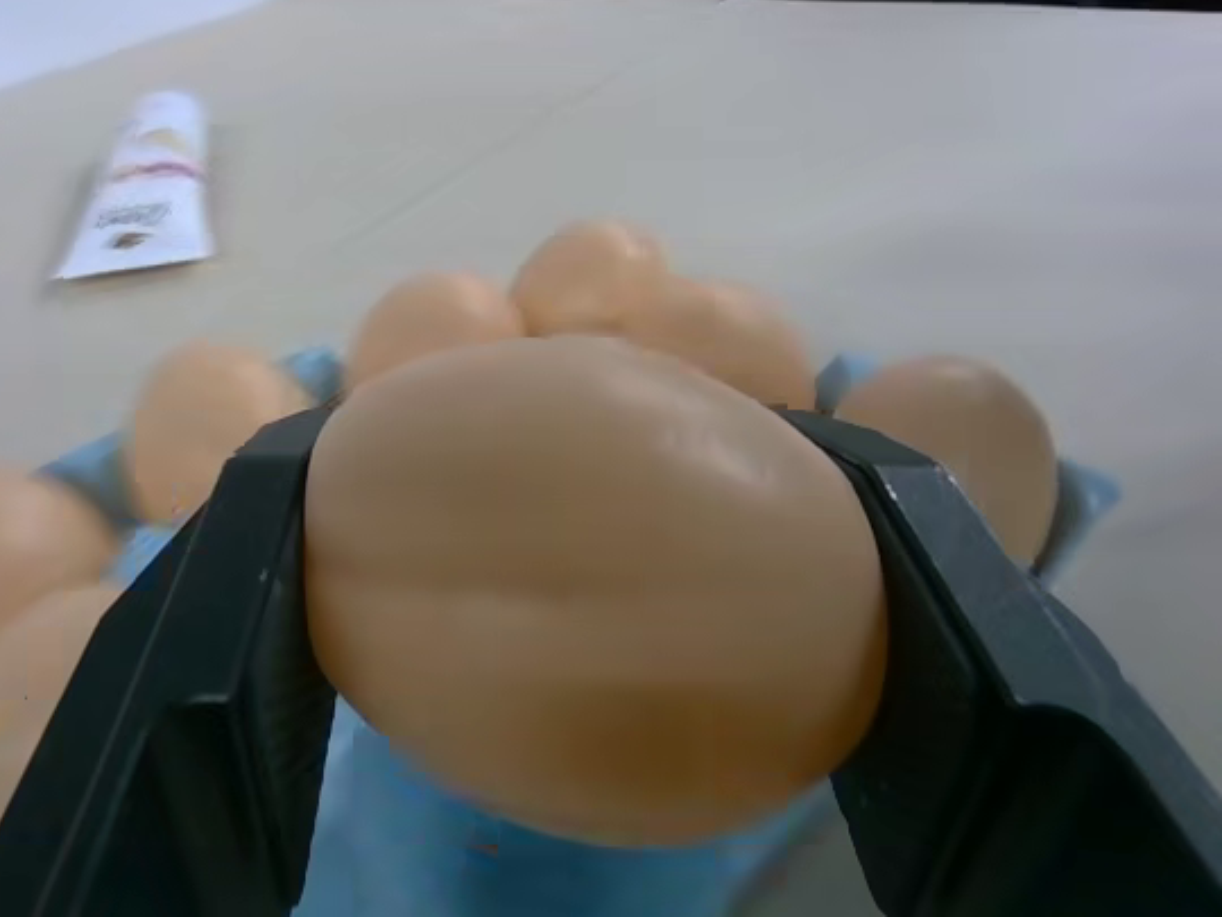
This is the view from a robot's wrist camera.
Measured across, the egg at 596,589 comes to 4.5 centimetres.
